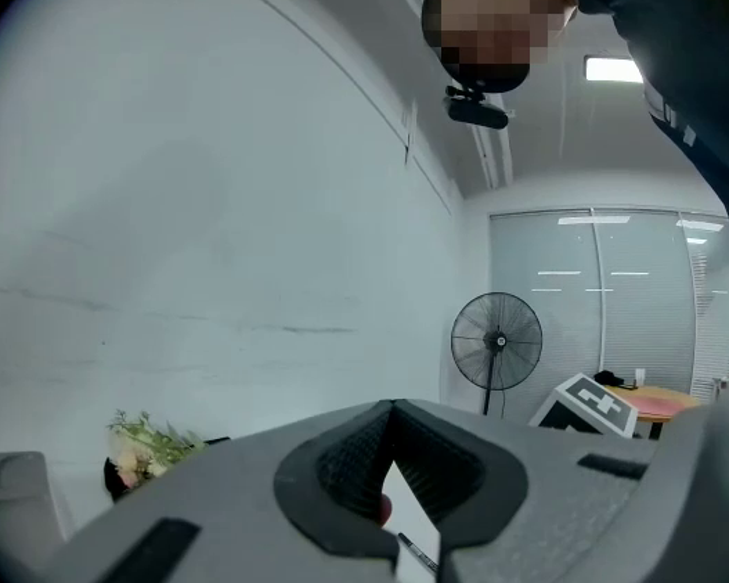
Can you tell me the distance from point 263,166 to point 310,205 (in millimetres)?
181

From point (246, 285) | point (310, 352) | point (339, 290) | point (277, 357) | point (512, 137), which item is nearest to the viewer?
point (246, 285)

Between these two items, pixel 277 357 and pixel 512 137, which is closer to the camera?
pixel 277 357

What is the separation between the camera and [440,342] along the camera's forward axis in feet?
5.089

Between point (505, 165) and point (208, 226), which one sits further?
point (505, 165)

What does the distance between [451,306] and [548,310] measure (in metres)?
1.055

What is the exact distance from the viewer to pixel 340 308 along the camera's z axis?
28.79 inches

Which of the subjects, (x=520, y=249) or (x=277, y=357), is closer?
(x=277, y=357)

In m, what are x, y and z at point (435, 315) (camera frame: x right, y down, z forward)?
(0.513, 0.171, 1.455)

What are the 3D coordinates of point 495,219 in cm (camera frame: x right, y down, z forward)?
(151.6, -86.1, 209.0)

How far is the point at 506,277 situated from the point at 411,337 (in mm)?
1528

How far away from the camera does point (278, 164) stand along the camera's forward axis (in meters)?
0.536

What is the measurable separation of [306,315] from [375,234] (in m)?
0.478

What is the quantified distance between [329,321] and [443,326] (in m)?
1.203

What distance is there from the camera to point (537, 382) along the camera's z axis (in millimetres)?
1549

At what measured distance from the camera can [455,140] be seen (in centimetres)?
211.9

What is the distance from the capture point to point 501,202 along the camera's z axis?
2.047 meters

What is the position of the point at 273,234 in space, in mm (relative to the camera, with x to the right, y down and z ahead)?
(-247, -153, 538)

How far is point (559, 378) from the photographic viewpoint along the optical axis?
4.684 ft

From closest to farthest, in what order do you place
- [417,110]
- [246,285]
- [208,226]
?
1. [208,226]
2. [246,285]
3. [417,110]

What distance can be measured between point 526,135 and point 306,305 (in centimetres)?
312.1

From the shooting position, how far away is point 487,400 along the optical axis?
161.7cm

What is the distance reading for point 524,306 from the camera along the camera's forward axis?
4.699 feet
